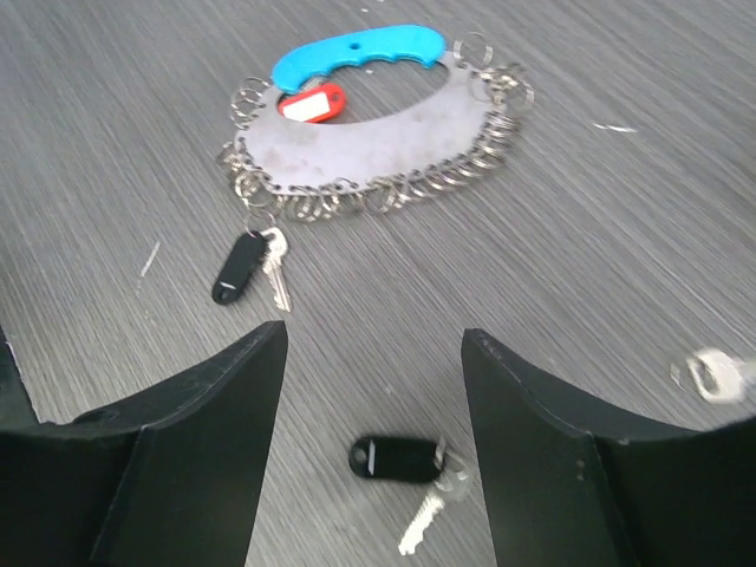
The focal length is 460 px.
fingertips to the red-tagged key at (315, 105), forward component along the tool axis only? 19.6 centimeters along the approach axis.
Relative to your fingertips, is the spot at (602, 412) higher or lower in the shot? In the shot, the spot at (602, 412) appears lower than the fingertips.
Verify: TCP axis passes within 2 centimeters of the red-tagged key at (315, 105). No.
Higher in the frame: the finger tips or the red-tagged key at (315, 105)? In the frame, the red-tagged key at (315, 105) appears higher than the finger tips.
